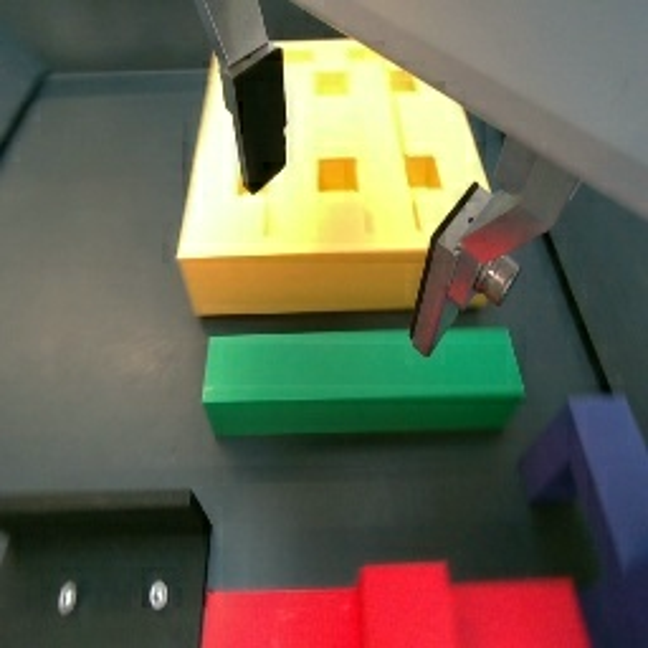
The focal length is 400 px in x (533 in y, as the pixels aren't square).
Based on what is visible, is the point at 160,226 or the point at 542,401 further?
the point at 160,226

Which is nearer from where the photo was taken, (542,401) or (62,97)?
(542,401)

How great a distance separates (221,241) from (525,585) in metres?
0.23

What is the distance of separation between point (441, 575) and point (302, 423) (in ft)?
0.44

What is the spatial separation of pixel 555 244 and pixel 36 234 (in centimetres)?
46.2

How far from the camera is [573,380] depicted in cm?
28.7

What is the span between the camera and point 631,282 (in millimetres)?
282

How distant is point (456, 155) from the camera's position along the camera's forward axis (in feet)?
1.05

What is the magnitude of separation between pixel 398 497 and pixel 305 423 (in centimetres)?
6.9

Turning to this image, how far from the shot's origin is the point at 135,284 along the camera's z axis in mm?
330

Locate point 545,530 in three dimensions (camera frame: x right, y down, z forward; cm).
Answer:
(14.1, 9.6, 24.1)

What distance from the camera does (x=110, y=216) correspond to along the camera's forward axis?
1.208 ft

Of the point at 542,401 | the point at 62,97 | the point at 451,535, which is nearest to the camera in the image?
the point at 451,535

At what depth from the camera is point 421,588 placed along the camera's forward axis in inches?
5.39

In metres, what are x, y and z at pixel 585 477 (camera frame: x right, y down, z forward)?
(0.133, 0.057, 0.193)

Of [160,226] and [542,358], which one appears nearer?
[542,358]

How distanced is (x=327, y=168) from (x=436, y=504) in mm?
208

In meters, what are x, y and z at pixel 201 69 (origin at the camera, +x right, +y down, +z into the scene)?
(-0.143, -0.236, 0.486)

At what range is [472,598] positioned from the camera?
0.16 meters

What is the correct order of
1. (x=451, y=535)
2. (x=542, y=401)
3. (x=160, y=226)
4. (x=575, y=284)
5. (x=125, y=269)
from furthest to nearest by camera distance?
(x=160, y=226) > (x=125, y=269) > (x=575, y=284) > (x=542, y=401) > (x=451, y=535)

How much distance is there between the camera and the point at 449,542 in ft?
0.78

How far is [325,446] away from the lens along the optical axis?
266mm

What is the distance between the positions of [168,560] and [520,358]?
0.26 meters
